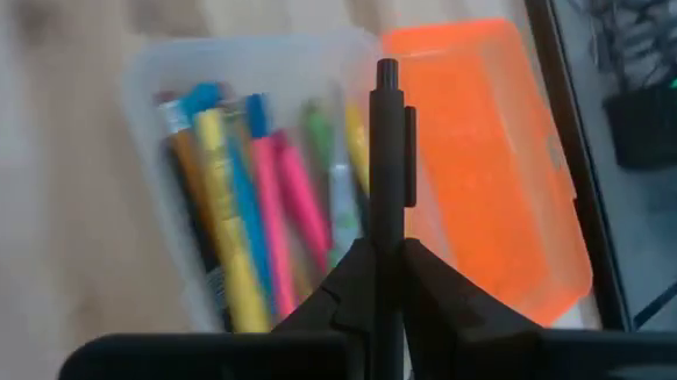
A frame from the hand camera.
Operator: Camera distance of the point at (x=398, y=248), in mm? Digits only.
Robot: 99
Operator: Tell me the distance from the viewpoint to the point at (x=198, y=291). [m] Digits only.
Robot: 0.176
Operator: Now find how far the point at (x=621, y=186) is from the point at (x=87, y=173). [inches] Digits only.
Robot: 112.1
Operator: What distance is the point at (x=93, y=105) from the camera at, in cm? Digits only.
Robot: 16.6
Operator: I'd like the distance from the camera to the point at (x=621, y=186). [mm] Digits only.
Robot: 2303
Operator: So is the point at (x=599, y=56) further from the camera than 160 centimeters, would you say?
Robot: Yes.
